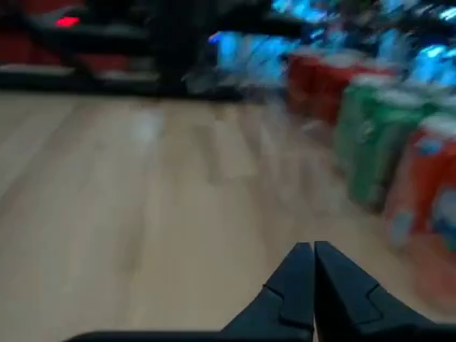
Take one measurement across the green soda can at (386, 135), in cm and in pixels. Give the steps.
True size ≈ 13.1 cm
Endpoints: (355, 200), (407, 93)
Size in pixels = √((407 - 355)² + (200 - 93)²) = 119 px
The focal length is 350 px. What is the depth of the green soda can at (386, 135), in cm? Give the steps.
Depth = focal length · true size / size in pixels = 350 · 13.1 / 119 = 38.5 cm
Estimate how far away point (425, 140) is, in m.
0.29
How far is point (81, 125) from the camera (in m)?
0.52
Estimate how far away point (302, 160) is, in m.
0.51
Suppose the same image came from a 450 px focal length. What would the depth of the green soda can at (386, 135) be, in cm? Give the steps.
Depth = focal length · true size / size in pixels = 450 · 13.1 / 119 = 49.5 cm
